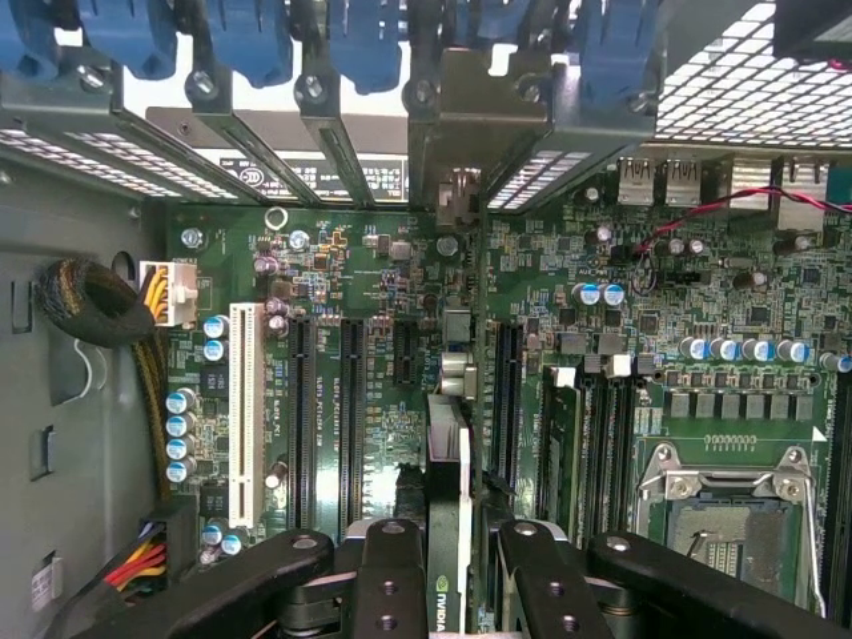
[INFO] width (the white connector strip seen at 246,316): 1.2cm
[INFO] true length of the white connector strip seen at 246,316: 8.5cm
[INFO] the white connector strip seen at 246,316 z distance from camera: 19.6cm
